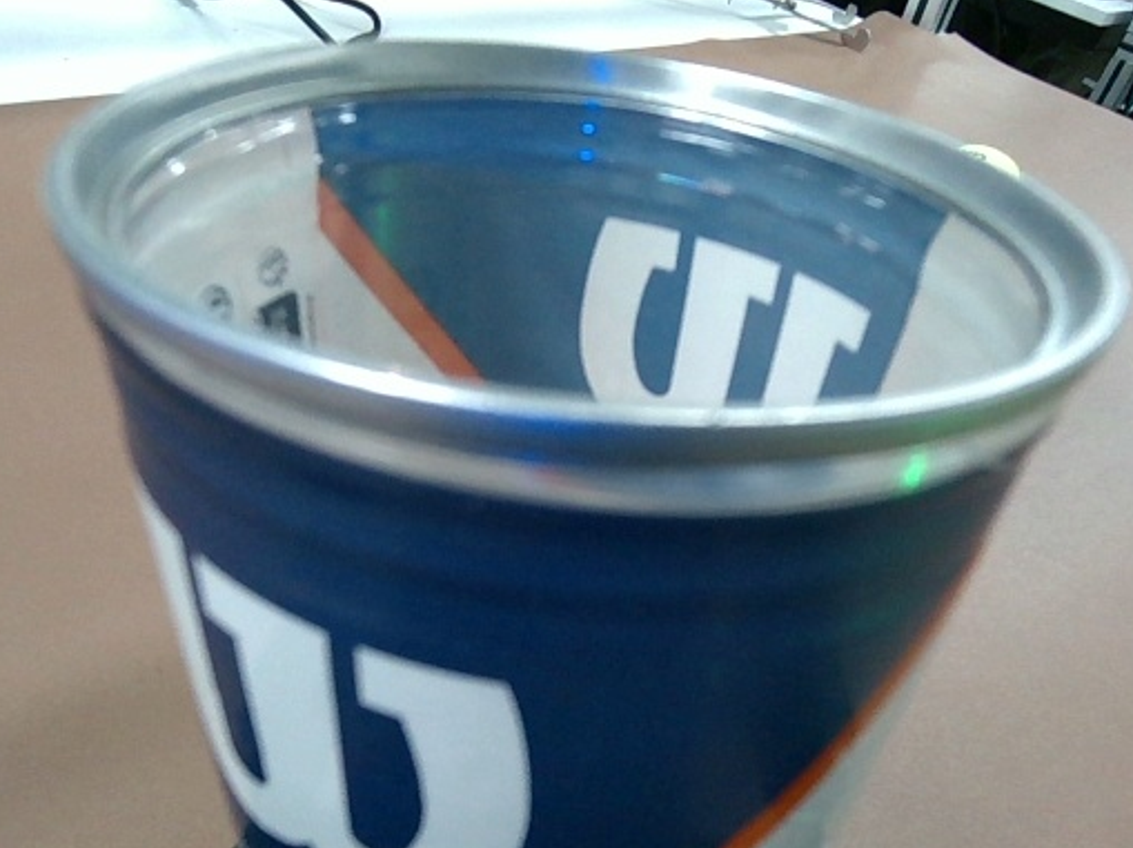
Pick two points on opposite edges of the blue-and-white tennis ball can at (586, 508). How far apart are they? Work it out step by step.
Real size ~ 9.6 cm
Endpoints: (178, 629), (1092, 359)
Size in pixels = sqrt((1092 - 178)**2 + (629 - 359)**2) = 953 px
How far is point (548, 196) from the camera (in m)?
0.137
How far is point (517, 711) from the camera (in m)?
0.073
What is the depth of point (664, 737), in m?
0.075
